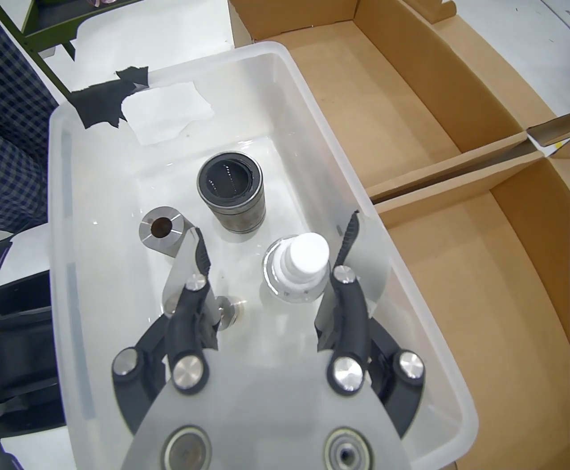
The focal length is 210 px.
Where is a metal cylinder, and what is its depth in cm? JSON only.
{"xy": [230, 180], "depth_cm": 18.7}
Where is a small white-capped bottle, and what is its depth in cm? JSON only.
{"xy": [295, 261], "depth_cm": 7.9}
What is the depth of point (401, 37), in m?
0.269
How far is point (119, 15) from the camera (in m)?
0.353
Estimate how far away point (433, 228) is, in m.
0.220
